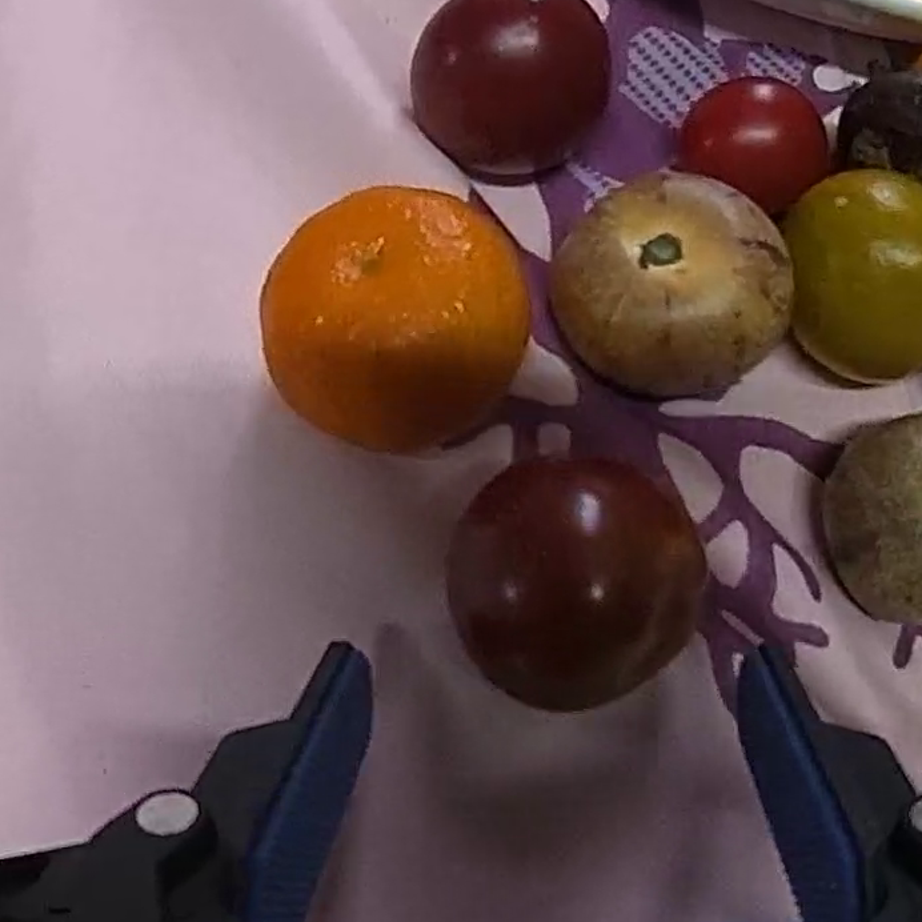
If you extend the line from the red cherry tomato at (754, 133) through the orange at (392, 296) beyond the orange at (392, 296), does it keep heading right or left horizontally?
Left.

If someone at the camera is told to take the leftmost of the two, which do they pick, the orange at (392, 296) or the red cherry tomato at (754, 133)?
The orange.

